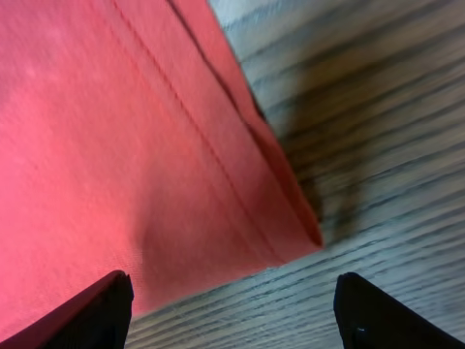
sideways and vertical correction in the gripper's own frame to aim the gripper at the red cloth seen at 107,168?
It's 0.044 meters left and 0.027 meters up in the gripper's frame.
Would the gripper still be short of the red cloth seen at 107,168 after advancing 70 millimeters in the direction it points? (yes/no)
No.
